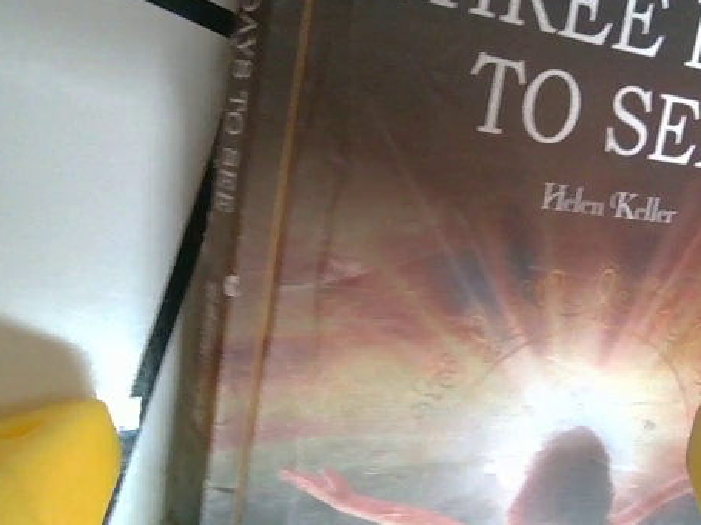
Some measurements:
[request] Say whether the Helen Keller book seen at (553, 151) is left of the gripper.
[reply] no
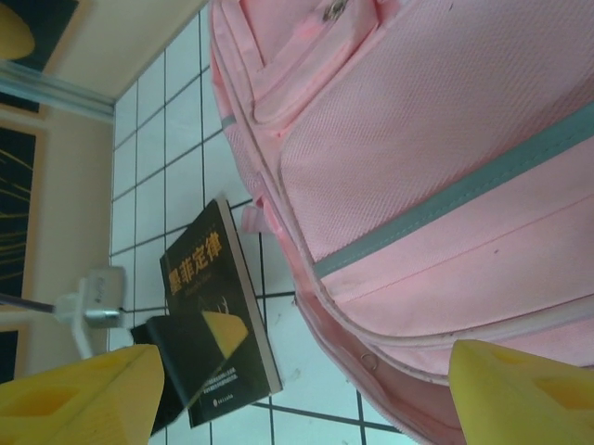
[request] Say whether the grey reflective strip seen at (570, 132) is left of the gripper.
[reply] no
